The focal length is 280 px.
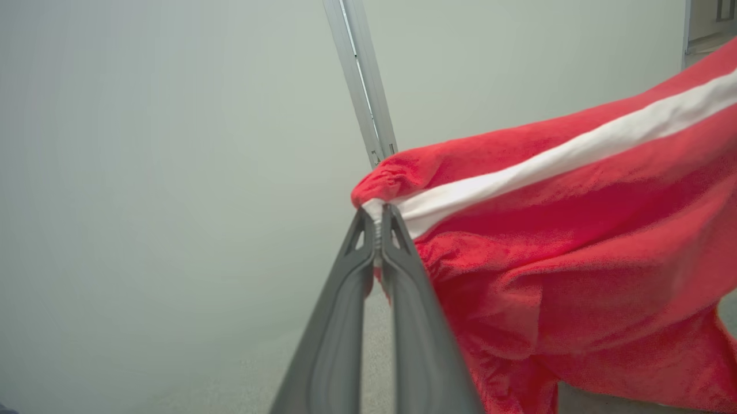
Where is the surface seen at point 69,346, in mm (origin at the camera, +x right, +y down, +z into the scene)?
(-643, 322, 558)

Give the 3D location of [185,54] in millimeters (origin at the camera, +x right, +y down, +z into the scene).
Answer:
(-312, -243, 465)

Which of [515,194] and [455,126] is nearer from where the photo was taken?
[515,194]

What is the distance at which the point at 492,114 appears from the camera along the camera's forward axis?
688 millimetres

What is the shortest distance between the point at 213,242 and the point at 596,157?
0.641 meters

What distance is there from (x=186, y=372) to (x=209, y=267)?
27.7 cm

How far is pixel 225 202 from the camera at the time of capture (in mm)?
568

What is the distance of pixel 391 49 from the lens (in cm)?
57.5

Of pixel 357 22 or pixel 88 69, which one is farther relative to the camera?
pixel 357 22

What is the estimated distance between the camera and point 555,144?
0.120 meters

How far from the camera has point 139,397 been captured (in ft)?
1.100

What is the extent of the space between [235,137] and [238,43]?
0.167 metres

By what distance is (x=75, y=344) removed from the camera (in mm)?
560

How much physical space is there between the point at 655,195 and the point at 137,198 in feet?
2.261

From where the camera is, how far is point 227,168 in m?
0.549

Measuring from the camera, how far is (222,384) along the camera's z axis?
314 millimetres

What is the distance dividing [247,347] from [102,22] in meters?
0.528

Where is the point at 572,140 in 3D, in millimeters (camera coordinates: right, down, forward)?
(88, -25, 119)

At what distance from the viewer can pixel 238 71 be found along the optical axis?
505 millimetres

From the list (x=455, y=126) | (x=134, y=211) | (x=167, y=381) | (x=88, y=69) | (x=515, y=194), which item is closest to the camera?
(x=515, y=194)

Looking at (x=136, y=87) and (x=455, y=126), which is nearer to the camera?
(x=136, y=87)

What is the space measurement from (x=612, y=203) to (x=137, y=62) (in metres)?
0.613

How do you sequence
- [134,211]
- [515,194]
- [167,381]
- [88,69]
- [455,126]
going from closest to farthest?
[515,194] < [167,381] < [88,69] < [134,211] < [455,126]
